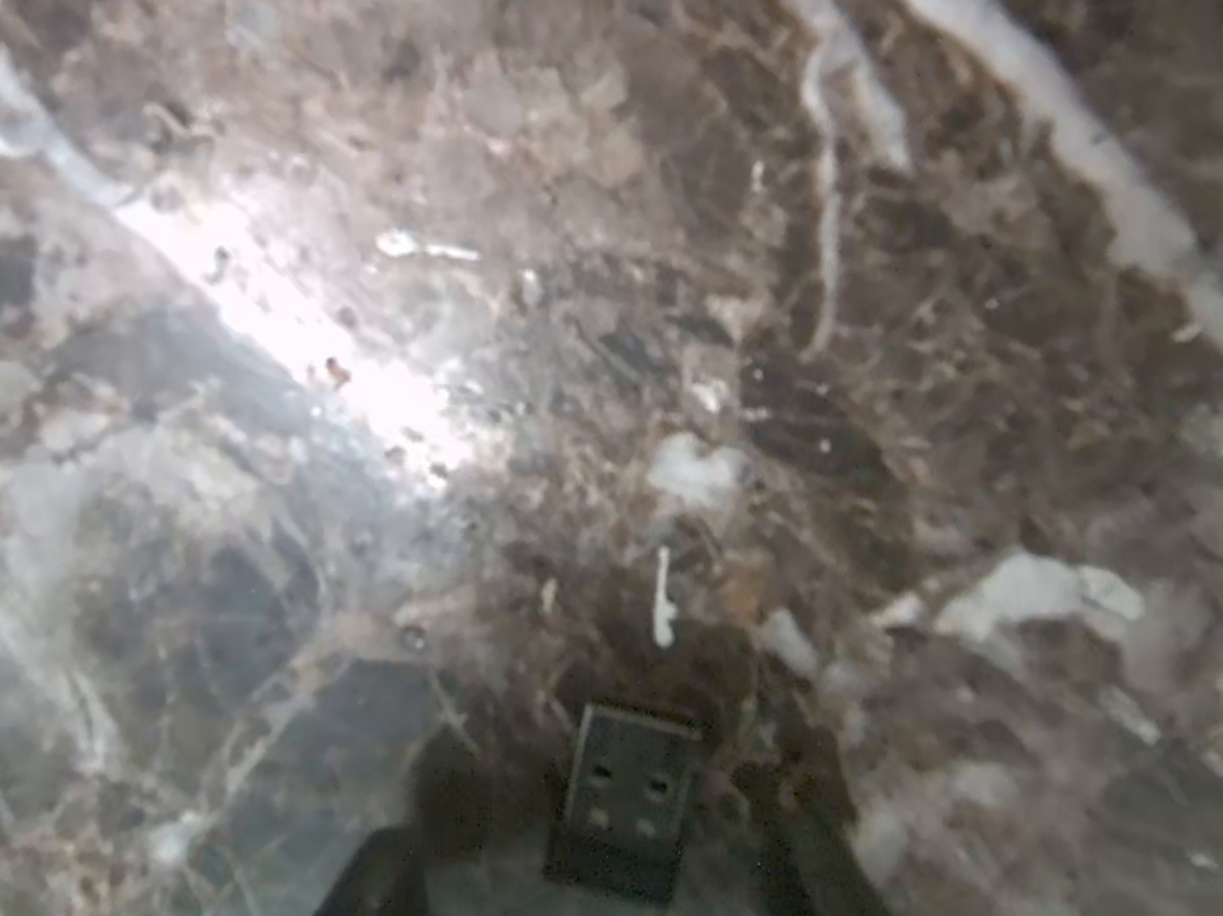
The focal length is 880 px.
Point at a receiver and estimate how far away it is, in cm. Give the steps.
Pixel: (623, 801)
Opposite edges: (604, 894), (649, 708)
Span in pixels = √((649 - 604)² + (894 - 708)²) = 191 px
Real span ≈ 2.1 cm
Depth = focal length · real span / span in pixels = 880 · 2.1 / 191 = 9.7 cm
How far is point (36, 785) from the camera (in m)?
0.103
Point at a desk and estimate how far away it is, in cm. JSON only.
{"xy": [160, 133], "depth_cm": 8.8}
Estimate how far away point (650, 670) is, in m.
0.095
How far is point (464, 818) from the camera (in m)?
0.099
